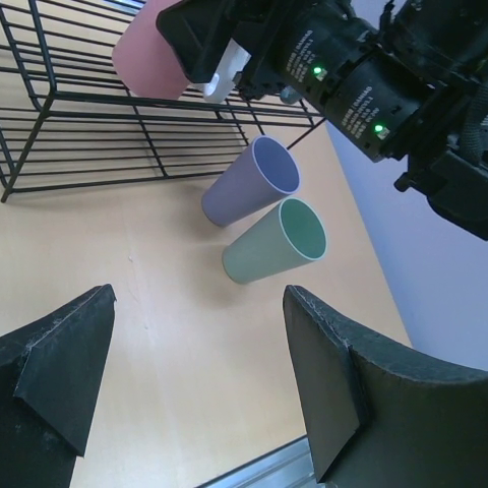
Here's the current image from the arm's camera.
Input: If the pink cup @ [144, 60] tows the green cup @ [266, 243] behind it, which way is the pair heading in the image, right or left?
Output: Left
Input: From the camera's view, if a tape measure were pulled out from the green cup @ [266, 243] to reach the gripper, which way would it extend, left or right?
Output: Left
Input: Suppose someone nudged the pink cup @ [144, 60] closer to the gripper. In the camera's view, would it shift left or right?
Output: Right
